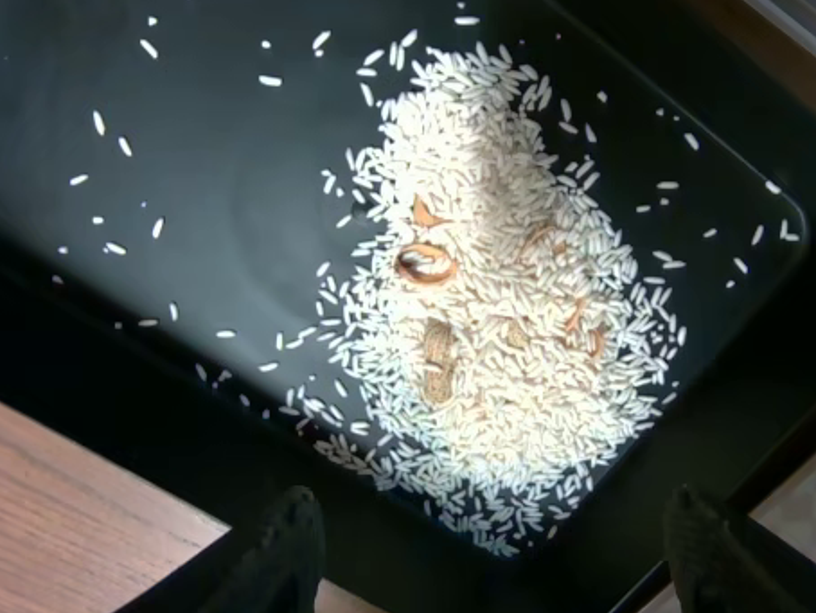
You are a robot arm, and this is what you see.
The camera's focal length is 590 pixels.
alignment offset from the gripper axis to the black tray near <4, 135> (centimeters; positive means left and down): (14.7, -4.3)
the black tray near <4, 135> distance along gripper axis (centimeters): 11.0
